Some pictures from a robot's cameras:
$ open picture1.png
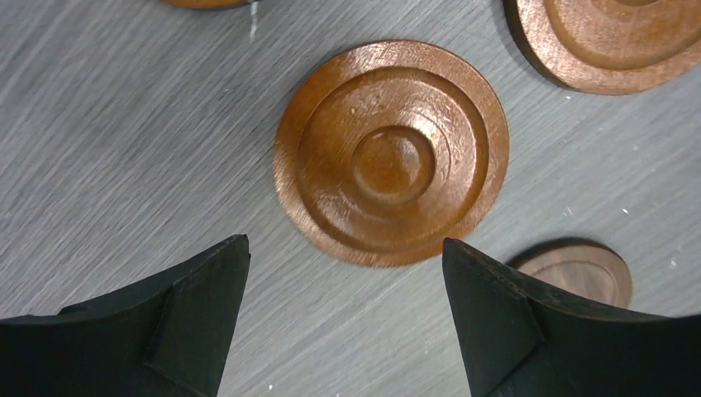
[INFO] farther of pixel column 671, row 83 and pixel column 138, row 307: pixel column 671, row 83
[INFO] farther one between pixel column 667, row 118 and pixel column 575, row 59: pixel column 667, row 118
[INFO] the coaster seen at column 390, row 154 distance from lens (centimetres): 17
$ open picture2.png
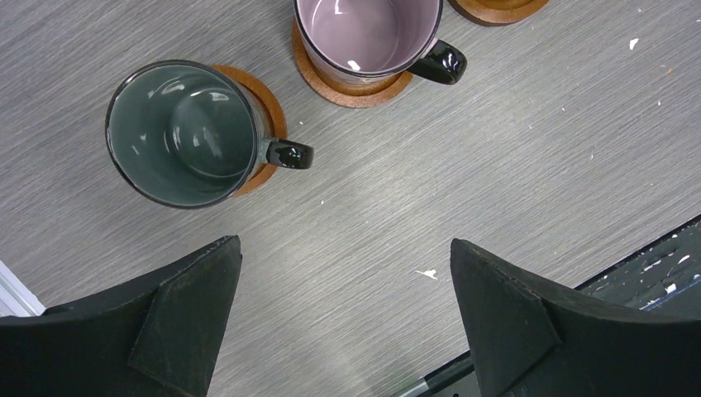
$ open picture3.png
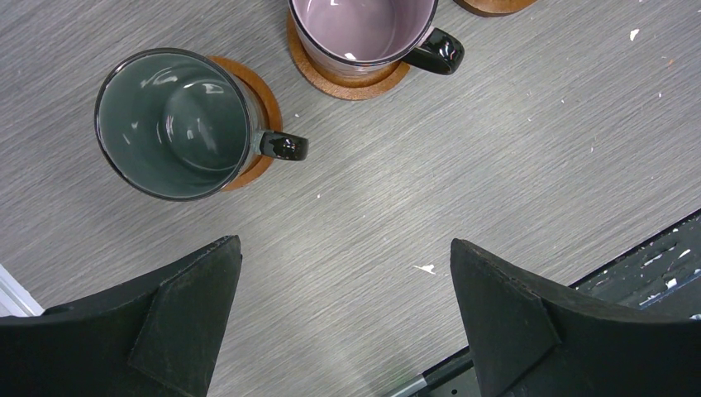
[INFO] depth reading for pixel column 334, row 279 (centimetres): 34
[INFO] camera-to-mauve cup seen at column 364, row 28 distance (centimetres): 29
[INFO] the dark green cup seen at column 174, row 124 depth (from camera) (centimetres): 28
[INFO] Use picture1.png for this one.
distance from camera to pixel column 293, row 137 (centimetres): 16
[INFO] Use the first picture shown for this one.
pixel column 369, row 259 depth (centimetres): 19
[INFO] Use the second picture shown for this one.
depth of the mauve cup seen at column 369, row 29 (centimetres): 29
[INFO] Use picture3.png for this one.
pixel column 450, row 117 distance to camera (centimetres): 32
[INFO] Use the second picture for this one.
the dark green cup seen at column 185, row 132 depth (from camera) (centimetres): 29
